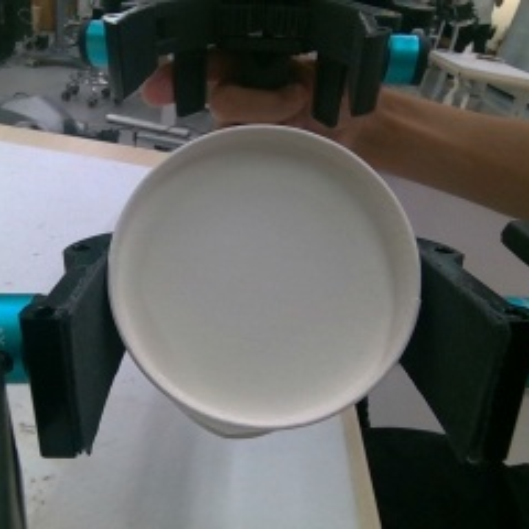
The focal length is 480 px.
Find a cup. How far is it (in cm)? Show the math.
Position in the image: (263, 278)
Opposite edges: (155, 168), (372, 385)
Size in pixels = sqrt((372 - 155)^2 + (385 - 168)^2) = 307 px
Physical size: about 5.0 cm
Depth = focal length * physical size / size in pixels = 480 * 5.0 / 307 = 7.8 cm
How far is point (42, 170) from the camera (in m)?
0.504
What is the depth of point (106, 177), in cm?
51.6
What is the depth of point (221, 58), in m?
0.217
